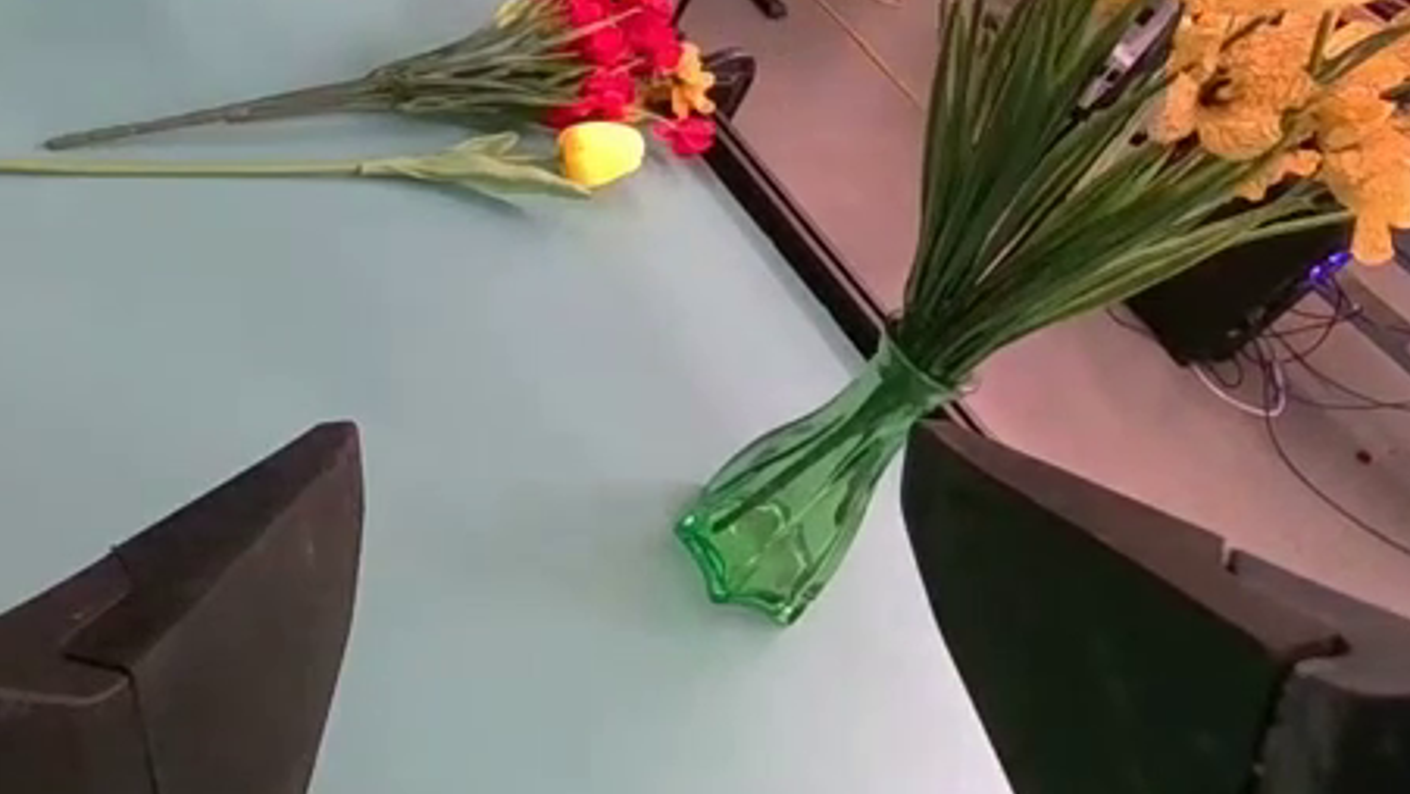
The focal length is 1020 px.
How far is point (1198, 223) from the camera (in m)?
0.253
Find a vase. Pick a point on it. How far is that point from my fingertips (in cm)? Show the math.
Where the fingertips would meet: at (657, 461), depth ≈ 10.9 cm
Vase: at (767, 526), depth ≈ 36.4 cm
Forward = object depth - fingertip depth = 36.4 - 10.9 = 25.5 cm
Right of the fingertips ≈ 6.4 cm
Down from the fingertips ≈ 6.7 cm
Straight-line distance = √(forward² + right² + down²) = √(25.5² + 6.4² + 6.7²) = 27.1 cm
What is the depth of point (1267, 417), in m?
2.637
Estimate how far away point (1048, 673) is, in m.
0.081
